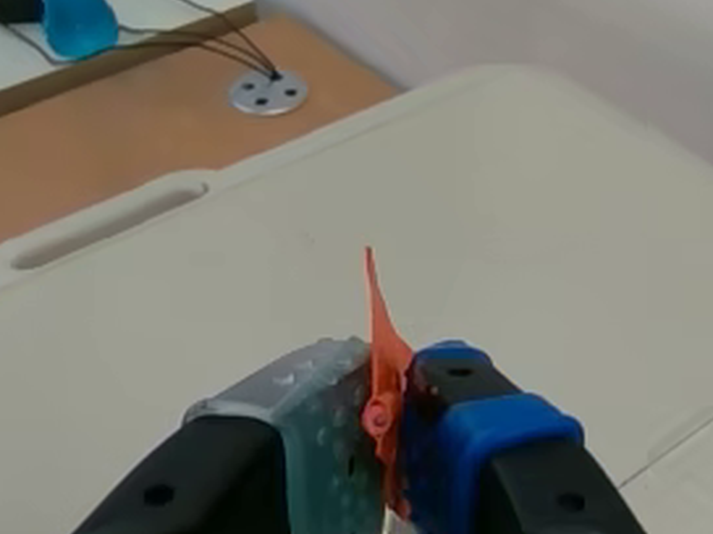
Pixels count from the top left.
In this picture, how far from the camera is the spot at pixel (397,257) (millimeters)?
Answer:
495 mm, roughly.
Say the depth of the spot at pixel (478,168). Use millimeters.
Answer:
About 542 mm.
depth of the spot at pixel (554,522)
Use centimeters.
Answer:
Depth: 8.5 cm.
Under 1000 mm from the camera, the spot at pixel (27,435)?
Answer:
yes
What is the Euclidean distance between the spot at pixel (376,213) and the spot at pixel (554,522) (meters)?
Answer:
It's about 0.437 m.
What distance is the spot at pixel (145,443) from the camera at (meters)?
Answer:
Roughly 0.422 m.
